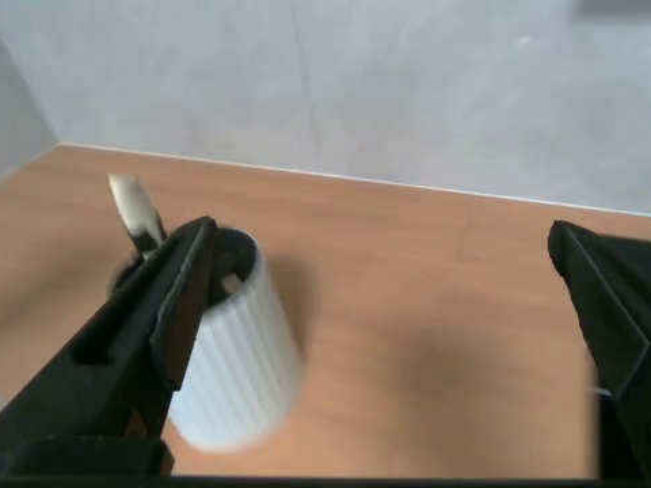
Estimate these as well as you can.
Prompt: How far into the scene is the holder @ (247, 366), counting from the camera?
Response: 44.2 cm

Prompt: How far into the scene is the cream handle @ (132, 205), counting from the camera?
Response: 37.0 cm

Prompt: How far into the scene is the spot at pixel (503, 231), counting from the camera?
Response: 75.2 cm

